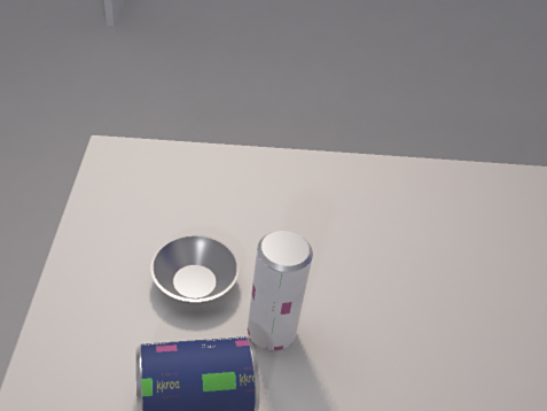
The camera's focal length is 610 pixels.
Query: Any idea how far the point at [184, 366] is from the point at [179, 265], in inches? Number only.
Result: 7.6
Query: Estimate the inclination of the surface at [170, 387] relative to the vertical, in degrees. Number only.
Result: 52
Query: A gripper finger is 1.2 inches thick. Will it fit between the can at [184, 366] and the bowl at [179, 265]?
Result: yes
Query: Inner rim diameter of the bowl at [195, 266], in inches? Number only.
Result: 3.8
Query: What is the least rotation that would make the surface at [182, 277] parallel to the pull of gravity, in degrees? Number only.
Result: 89
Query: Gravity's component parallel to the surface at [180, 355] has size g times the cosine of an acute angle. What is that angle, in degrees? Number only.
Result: 82
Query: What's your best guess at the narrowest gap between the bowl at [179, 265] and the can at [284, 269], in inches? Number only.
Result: 1.3
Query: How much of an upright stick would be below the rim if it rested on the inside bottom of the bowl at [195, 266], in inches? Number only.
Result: 1.0
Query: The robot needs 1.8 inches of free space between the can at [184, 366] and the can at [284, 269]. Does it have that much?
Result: no
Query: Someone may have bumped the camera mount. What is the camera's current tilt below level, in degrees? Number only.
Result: 42
